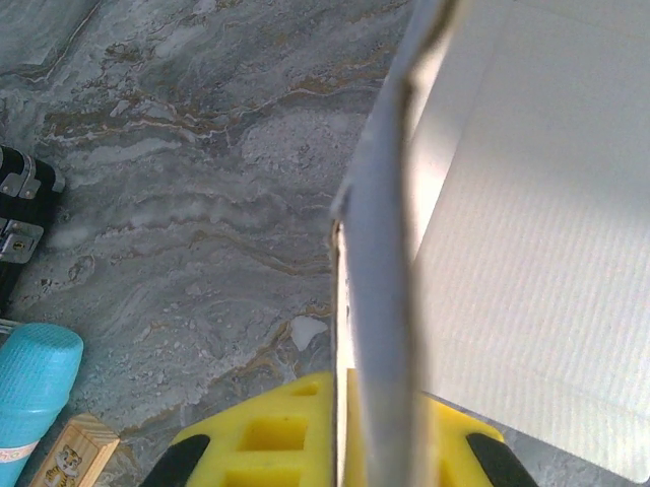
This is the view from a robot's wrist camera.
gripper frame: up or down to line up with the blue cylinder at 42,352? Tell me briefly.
Go down.
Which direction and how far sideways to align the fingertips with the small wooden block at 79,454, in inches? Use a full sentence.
The TCP must translate sideways to align with the small wooden block at 79,454, by 5.9 inches to the left.
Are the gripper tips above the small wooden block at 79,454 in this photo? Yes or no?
Yes.
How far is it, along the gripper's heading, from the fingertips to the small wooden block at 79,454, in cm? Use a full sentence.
For the fingertips to be even with the small wooden block at 79,454, the arm must advance 8.5 centimetres.
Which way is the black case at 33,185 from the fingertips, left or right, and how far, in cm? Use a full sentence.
Measured left/right from the fingertips, the black case at 33,185 sits 18.8 centimetres to the left.
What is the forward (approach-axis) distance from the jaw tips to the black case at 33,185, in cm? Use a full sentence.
In the gripper's forward direction, the gap from the tips to the black case at 33,185 measures 16.6 centimetres.
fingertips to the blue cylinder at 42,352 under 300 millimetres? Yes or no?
Yes.
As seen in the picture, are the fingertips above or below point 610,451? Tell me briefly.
The fingertips appear above point 610,451 in the picture.
